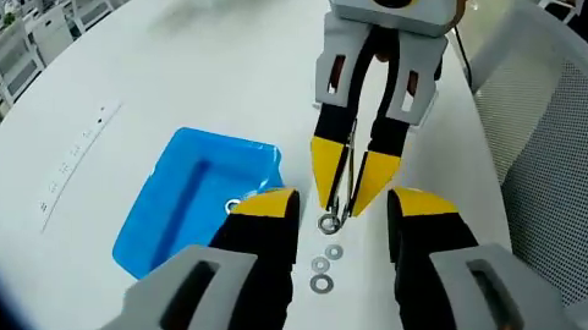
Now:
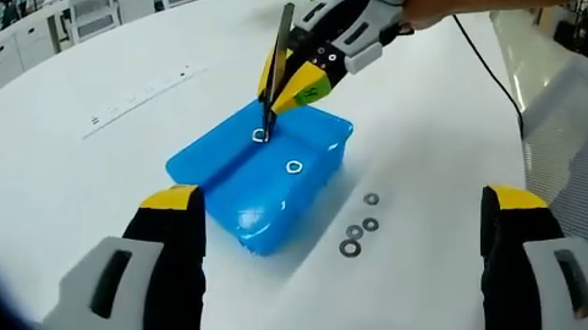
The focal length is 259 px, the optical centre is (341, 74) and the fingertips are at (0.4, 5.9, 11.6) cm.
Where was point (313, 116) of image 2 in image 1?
[234, 146]
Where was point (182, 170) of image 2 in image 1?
[128, 251]
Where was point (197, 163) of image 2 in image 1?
[139, 236]
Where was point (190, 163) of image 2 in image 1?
[133, 238]
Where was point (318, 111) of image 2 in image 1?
[237, 140]
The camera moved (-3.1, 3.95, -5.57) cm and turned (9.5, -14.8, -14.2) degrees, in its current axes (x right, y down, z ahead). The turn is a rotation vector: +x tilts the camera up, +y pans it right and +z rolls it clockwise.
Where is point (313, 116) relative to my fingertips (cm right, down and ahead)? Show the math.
Match in image 1: (234, 146)
Lens distortion: significant, but it mostly cancels in the depth
Corrected for the turn = (234, 146) rotated by (-9.5, 14.8, 14.2) degrees = (283, 167)
Shift in y = 167 - 116 = 51 px
Pixels from centre = 167 - 74 = 93 px
Depth = (focal length × move down - pixels from centre × move ahead) / shift = (259 × 3.95 - 93 × (-5.57)) / 51 = (1023.05 - (-518.01)) / 51 = 1541.06 / 51 = 30.2 cm
Right of the camera = (x - centre x) × depth / focal length = (313 - 341) × 30.2 / 259 = -3.3 cm
Down from the camera = (y - centre y) × depth / focal length = (116 - 74) × 30.2 / 259 = 4.9 cm
From the fingertips = (right, down, depth) - fingertips = (-3.3, 4.9, 30.2) - (0.4, 5.9, 11.6) = (-3.7, -1.0, 18.6) cm
Between the fingers? no
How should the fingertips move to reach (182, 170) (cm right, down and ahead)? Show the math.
Match in image 1: (128, 251)
Lens distortion: too large to triangulate
Estimated depth ≈ 20.7 cm
Right of the camera ≈ -15.6 cm
Down from the camera ≈ 9.4 cm
From the fingertips = (right, down, depth) - fingertips = (-15.6, 9.4, 20.7) - (0.4, 5.9, 11.6) = (-16.0, 3.5, 9.1) cm
Between the fingers? no
